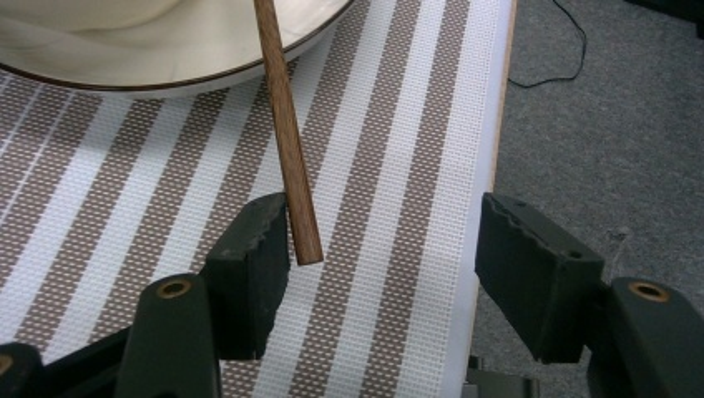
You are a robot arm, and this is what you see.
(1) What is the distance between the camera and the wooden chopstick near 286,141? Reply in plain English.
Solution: From where the picture was taken, the wooden chopstick near 286,141 is about 9.1 centimeters away.
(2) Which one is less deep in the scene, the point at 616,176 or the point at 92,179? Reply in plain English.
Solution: Of the point at 92,179 and the point at 616,176, the one nearer the lens is the point at 92,179.
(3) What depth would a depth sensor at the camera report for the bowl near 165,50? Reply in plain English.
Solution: The depth of the bowl near 165,50 is 14.1 centimeters.
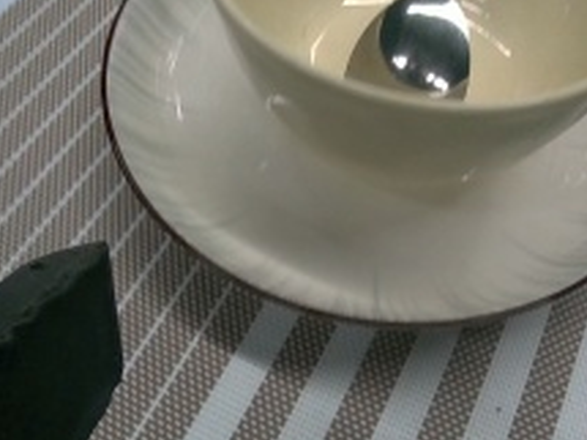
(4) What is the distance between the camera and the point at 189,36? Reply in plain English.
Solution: From where the picture was taken, the point at 189,36 is about 21.3 centimeters away.
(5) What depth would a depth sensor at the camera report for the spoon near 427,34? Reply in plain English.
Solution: The depth of the spoon near 427,34 is 18.9 centimeters.
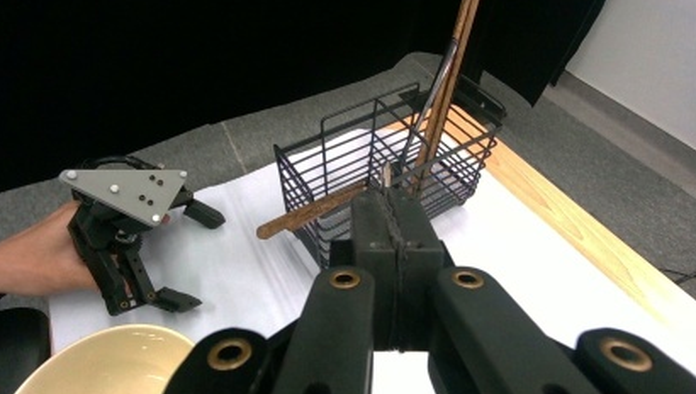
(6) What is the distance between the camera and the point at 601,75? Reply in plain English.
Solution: From where the picture was taken, the point at 601,75 is about 155.0 centimeters away.
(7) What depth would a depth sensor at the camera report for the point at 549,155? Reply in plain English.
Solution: The depth of the point at 549,155 is 144.1 centimeters.
